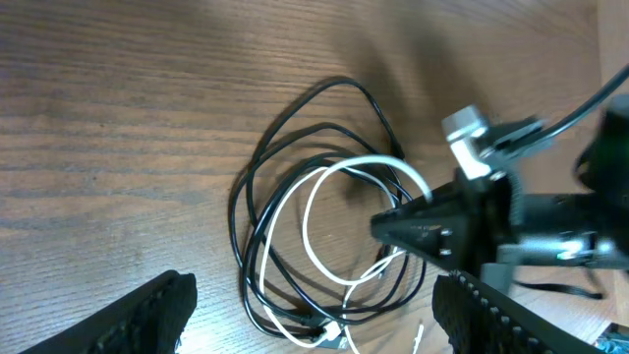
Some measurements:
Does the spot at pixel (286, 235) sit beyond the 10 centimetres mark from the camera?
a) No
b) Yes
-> b) Yes
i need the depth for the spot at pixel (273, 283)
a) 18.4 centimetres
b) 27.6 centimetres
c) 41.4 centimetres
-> b) 27.6 centimetres
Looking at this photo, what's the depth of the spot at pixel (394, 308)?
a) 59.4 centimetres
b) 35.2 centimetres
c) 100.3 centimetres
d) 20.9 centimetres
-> b) 35.2 centimetres
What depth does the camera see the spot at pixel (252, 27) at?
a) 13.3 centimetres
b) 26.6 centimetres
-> b) 26.6 centimetres
